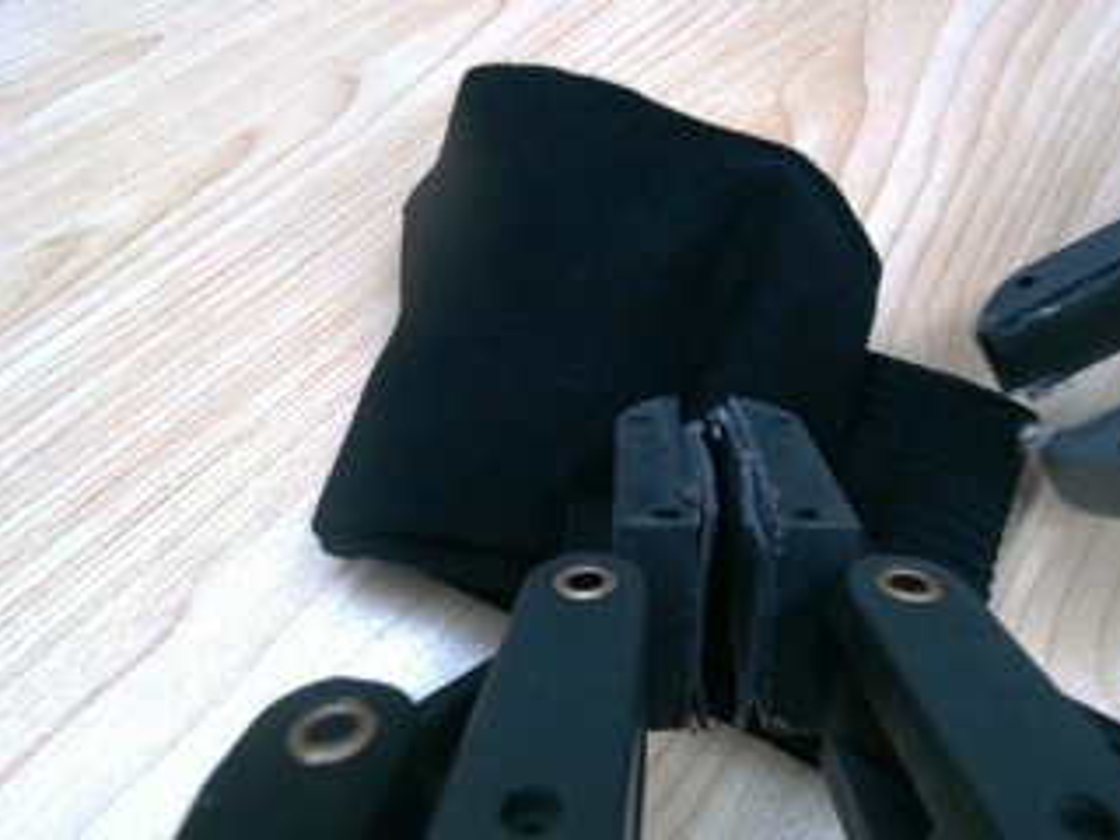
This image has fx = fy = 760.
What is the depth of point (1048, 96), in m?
0.22
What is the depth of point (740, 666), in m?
0.09
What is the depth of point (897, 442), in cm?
11.7
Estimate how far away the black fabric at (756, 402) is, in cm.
11.8
